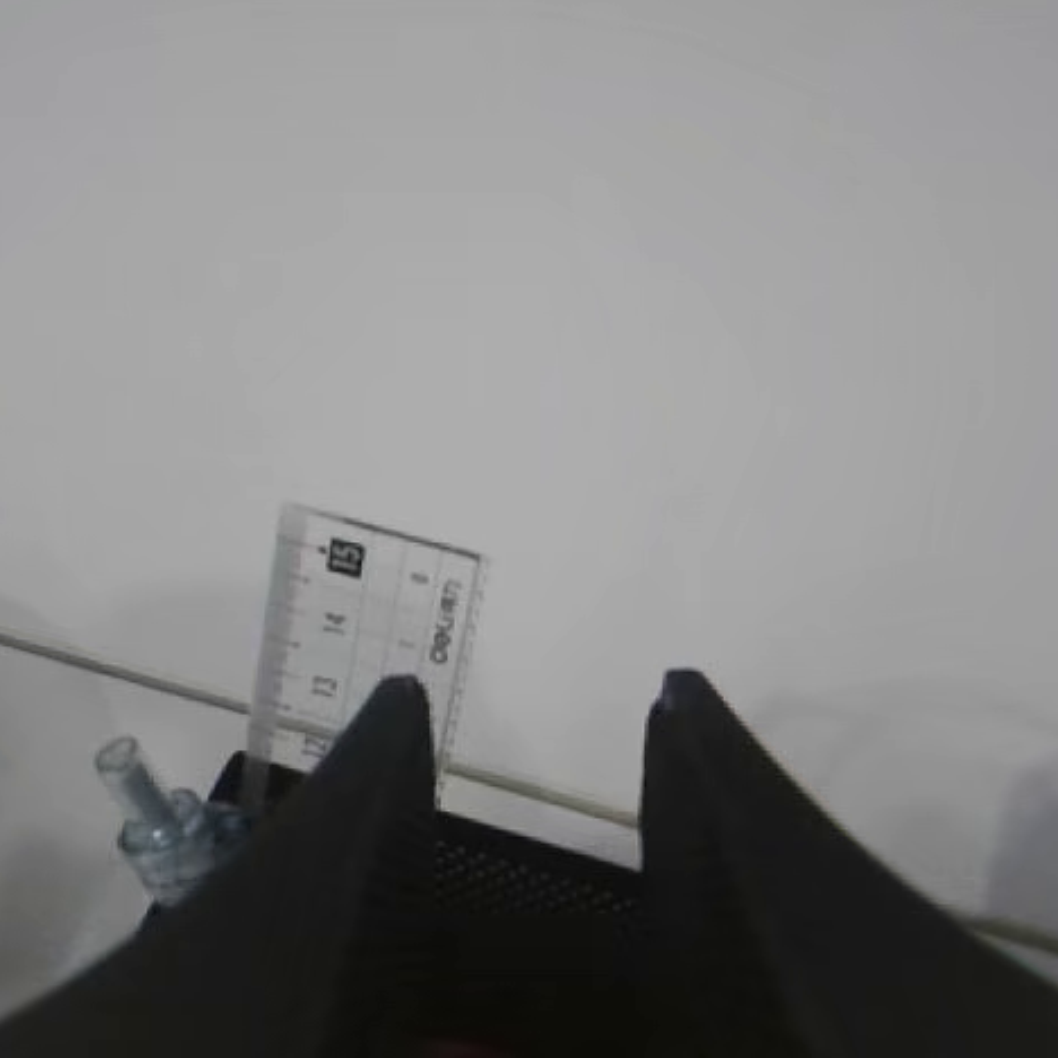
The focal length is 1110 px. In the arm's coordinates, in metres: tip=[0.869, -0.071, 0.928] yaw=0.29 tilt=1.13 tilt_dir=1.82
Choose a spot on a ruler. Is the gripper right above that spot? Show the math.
Ruler: at (371, 604)
Spot straight below the gripper: (494, 901)
Error right in the image ~ -0.019 m
Error up in the image ~ 0.027 m
Image right, in the arm's axes = (cos(yaw), sin(yaw)) = (cos(0.29), sin(0.29)) = (0.958, 0.286)
Image up, in the arm's axes = (-sin(yaw), cos(yaw)) = (-0.286, 0.958)
Move = error right * image right + error up * image up = -0.019 * (0.958, 0.286) + 0.027 * (-0.286, 0.958) = (-0.026, 0.020) m
Goal = tip + move = (0.869, -0.071) + (-0.026, 0.020) = (0.843, -0.051) m
Length of the move = sqrt((-0.026)**2 + 0.020**2) = 0.033 m
Lined up (within 0.02 m)? 0.033 >= 0.02, so no
